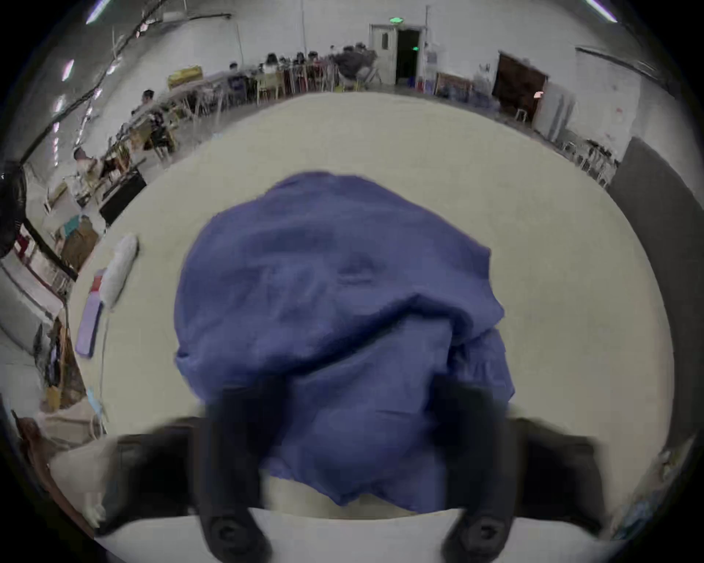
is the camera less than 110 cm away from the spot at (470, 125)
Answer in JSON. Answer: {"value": true}
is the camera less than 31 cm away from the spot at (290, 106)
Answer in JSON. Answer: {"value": false}
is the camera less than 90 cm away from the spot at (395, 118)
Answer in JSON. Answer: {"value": true}
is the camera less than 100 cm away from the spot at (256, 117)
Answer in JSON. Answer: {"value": true}
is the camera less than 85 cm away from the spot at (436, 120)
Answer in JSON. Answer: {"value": true}
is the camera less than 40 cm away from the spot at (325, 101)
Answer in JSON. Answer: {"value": false}
